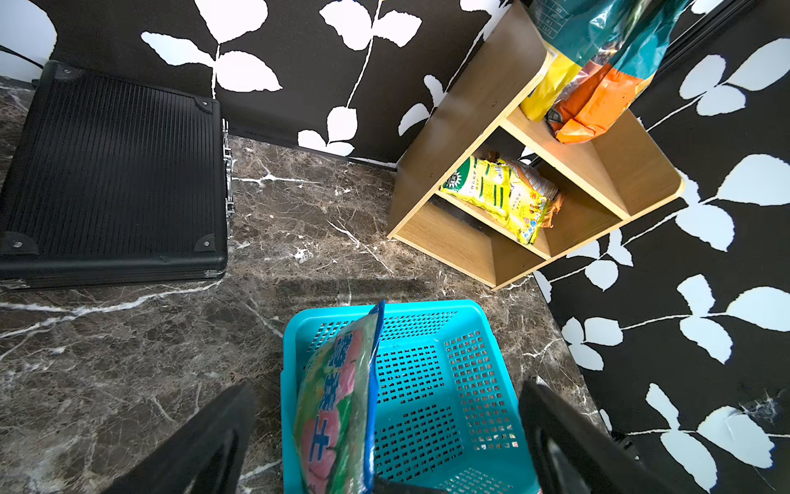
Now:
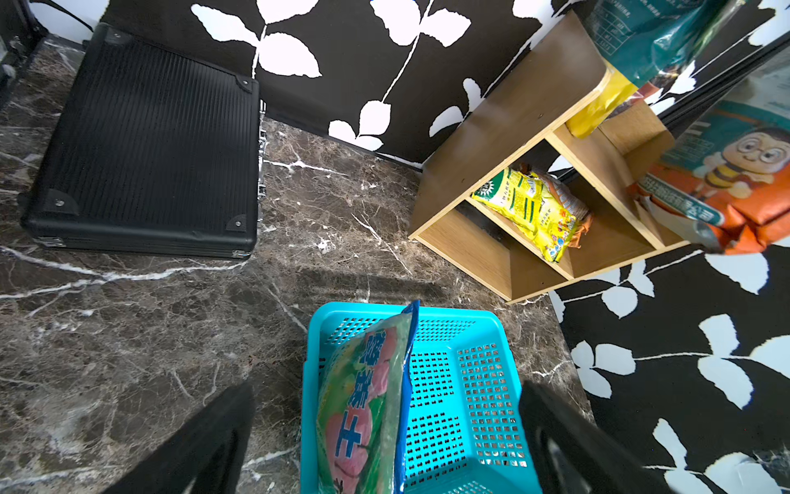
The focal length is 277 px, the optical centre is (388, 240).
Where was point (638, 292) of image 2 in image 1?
[618, 264]
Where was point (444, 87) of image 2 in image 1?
[406, 86]
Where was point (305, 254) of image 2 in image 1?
[281, 266]
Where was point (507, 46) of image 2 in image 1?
[460, 40]
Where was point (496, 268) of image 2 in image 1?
[478, 256]
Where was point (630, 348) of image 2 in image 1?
[616, 318]
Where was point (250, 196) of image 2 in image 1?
[218, 215]
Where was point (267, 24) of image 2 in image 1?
[220, 43]
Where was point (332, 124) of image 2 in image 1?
[300, 134]
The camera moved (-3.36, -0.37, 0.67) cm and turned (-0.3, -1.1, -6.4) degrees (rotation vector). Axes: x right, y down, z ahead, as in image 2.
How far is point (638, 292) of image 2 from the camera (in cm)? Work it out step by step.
Match in image 1: (618, 264)
Lens distortion: small
Corrected for the turn = (618, 264) rotated by (0.3, 1.1, 6.4) degrees = (623, 289)
Disparity in x = 623 − 638 = -15 px
Pixels from centre = 623 − 388 = 235 px
Depth = (focal length × move right − pixels from centre × move ahead) ÷ disparity = (277 × (-3.36) − 235 × 0.67) ÷ (-15) = (-930.72 − 157.45) ÷ (-15) = -1088.17 ÷ (-15) = 72.5 cm
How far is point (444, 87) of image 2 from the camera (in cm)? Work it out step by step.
Match in image 1: (406, 86)
Lens distortion: small, but non-square pixels can throw off triangulation
Estimated depth ≈ 56.6 cm
